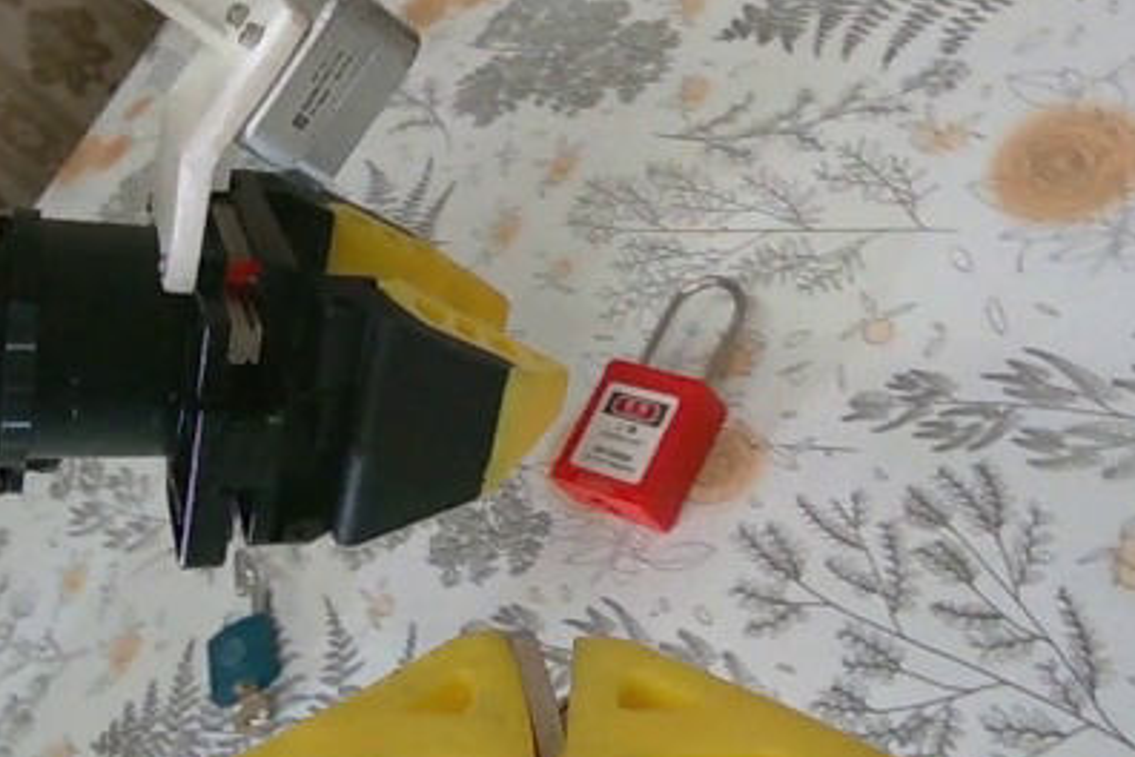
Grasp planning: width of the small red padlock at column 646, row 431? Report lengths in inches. ~1.6 inches
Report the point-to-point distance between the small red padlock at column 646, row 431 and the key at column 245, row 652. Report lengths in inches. ~6.6 inches
